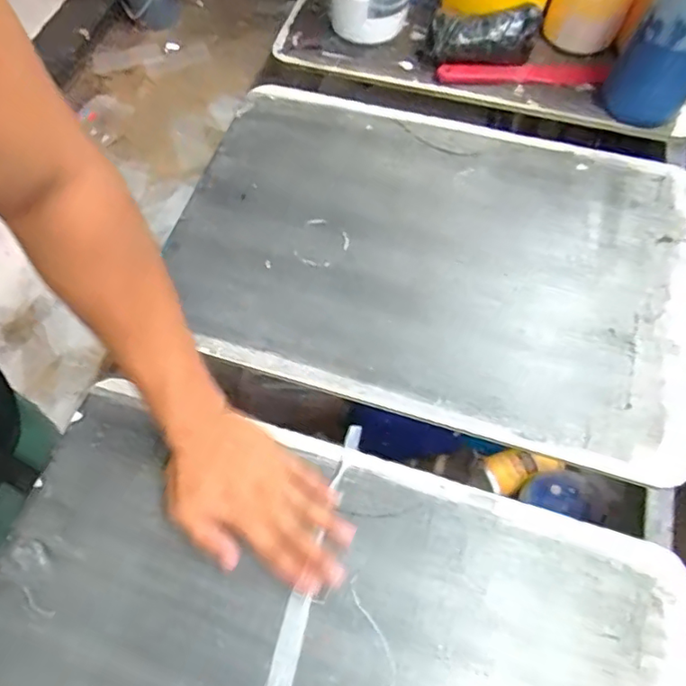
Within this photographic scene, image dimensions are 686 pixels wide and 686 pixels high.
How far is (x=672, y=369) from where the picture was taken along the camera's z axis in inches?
23.40

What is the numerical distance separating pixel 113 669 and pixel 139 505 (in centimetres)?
13.1

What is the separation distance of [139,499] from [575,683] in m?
0.386

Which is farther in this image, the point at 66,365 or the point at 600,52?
the point at 66,365

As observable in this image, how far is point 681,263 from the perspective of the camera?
66.9 centimetres

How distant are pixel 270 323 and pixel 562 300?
0.310 meters

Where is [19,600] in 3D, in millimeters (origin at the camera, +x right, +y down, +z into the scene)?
(-273, 217, 442)

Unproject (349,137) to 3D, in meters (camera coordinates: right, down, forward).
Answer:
(0.005, -0.253, 0.718)

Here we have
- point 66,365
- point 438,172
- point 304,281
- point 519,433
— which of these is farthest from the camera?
point 66,365

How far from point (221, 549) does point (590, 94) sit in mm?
741

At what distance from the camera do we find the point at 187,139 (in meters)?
1.952

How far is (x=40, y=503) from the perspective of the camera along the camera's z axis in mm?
481

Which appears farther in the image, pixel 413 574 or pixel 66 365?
pixel 66 365

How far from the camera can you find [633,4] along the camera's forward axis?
73.8 centimetres

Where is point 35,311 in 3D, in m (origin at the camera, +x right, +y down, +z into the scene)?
(-0.856, -0.086, 1.499)

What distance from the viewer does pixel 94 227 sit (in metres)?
0.368

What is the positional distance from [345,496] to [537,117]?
22.58 inches

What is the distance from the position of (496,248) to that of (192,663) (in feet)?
1.693

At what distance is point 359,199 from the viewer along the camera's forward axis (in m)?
0.682

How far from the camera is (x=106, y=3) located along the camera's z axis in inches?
81.65

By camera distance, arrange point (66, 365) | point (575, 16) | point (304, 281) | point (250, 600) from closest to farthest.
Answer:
point (250, 600) → point (304, 281) → point (575, 16) → point (66, 365)

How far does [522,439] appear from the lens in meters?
0.548

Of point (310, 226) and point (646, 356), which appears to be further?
point (310, 226)
